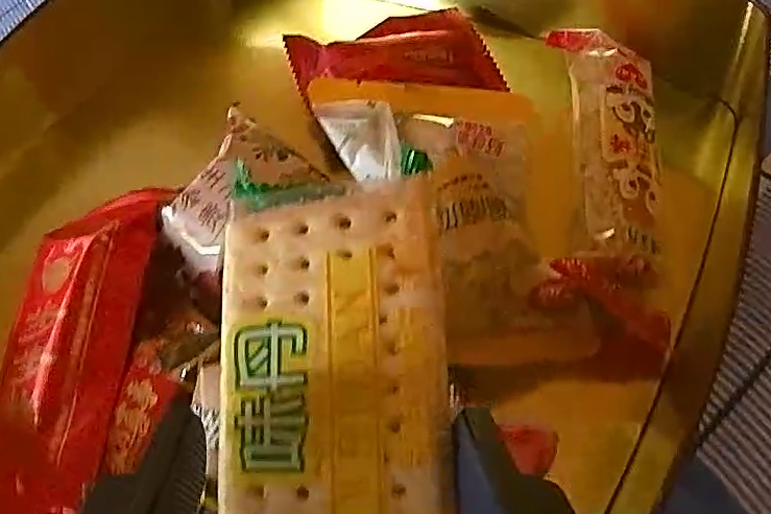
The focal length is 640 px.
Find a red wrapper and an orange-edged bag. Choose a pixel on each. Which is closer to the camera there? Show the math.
Red wrapper: pixel (403, 50), depth ≈ 23.1 cm
Orange-edged bag: pixel (476, 191), depth ≈ 16.7 cm
Comparison: 16.7 < 23.1
Closer to the camera: orange-edged bag
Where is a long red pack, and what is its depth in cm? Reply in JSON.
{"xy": [58, 348], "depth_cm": 18.0}
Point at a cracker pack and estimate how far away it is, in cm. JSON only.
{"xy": [335, 400], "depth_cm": 11.9}
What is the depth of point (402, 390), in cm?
11.7
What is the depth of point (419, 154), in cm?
17.0
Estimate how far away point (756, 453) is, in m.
0.148
